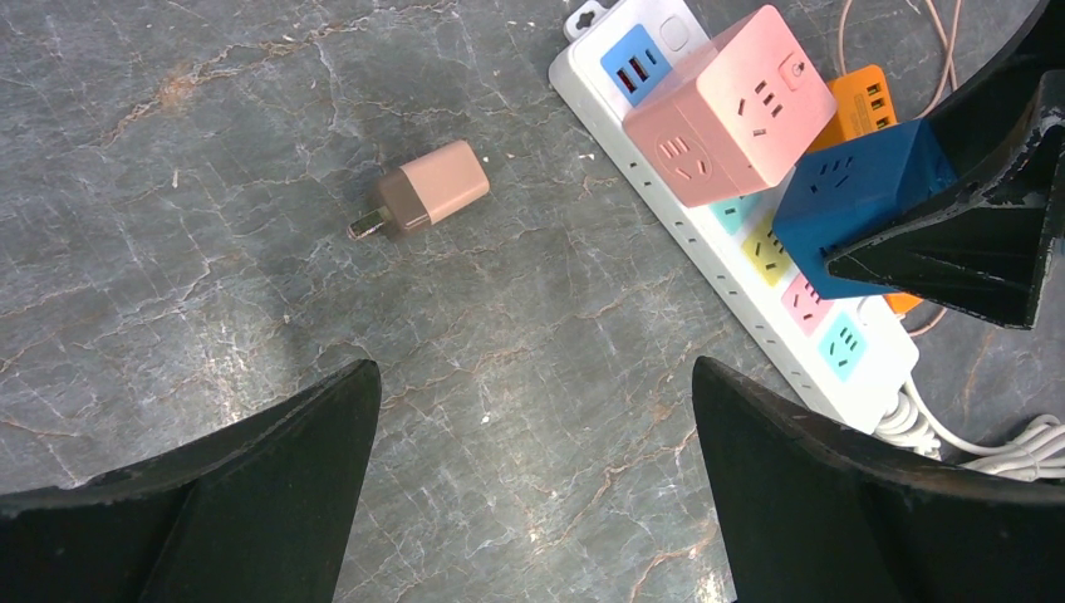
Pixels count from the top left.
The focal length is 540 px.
If the camera were focused on the white power strip, would switching to the pink cube @ (722, 128) mean focusing farther away? Return JSON.
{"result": "no"}
If pixel size alone were used to judge real size, would that method underestimate or overestimate the pink cube @ (722, 128) relative to the white power strip? Return JSON.
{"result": "overestimate"}
Calling sorted(objects, key=lambda o: o.y) on pixel coordinates with y pointing down, which is last, the white power strip or the pink cube @ (722, 128)? Return JSON.
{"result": "the white power strip"}
Is a small rightward camera yaw a good way to centre the white power strip? Return JSON.
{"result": "yes"}
